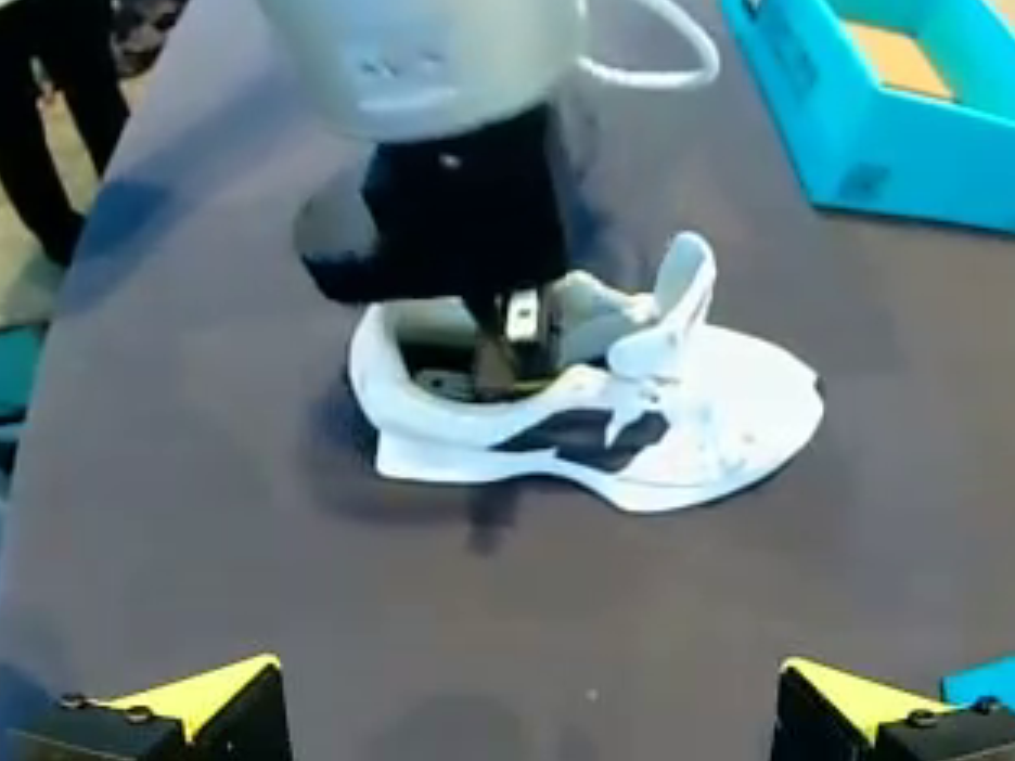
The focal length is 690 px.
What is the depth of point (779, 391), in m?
0.406
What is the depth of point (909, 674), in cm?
38.7
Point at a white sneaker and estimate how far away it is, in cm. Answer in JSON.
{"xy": [671, 411], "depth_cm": 38.0}
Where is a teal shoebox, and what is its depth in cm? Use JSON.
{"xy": [954, 141], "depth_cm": 46.9}
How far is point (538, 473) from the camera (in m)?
0.429
